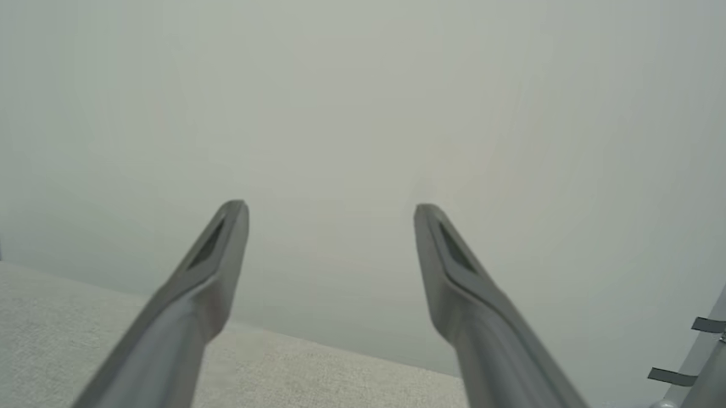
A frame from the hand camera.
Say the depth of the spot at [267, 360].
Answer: 0.406 m
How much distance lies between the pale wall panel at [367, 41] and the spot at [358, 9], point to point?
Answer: 0.040 m
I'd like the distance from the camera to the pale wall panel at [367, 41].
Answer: 0.527 m
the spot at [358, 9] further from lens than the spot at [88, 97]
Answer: no
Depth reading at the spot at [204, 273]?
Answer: 0.085 m
